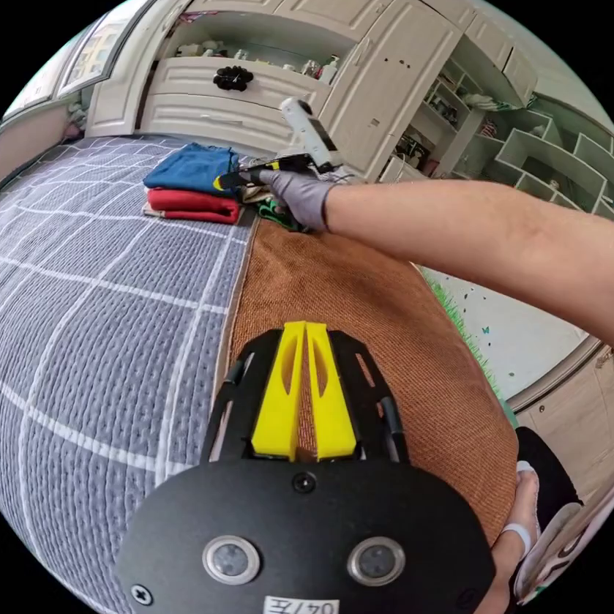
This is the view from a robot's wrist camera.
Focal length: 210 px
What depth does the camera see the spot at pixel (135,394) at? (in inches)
Looks like 6.4 in.
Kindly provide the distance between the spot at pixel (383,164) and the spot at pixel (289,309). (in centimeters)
Around 149.3 cm.
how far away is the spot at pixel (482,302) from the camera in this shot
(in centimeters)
About 133.3 cm from the camera.
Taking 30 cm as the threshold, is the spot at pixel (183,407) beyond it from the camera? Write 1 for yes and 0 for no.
0
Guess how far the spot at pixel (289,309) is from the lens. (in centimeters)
About 36.5 cm from the camera.
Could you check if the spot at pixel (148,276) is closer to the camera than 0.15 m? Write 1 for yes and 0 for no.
0
